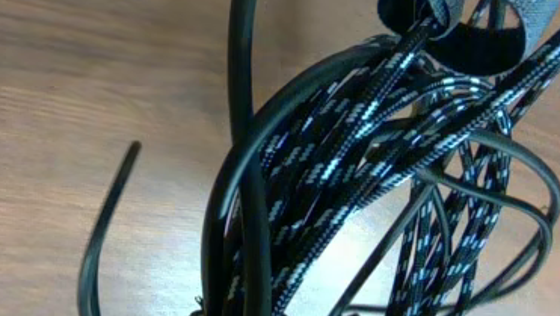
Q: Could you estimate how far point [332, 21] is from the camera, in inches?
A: 10.8 in
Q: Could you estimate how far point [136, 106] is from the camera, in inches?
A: 9.5 in
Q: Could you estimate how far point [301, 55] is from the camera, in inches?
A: 10.7 in
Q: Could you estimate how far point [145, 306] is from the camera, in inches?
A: 11.0 in
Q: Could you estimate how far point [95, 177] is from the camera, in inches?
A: 9.6 in
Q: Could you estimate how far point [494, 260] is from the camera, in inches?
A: 16.3 in
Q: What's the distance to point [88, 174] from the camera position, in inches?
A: 9.5 in
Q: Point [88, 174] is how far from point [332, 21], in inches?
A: 6.1 in
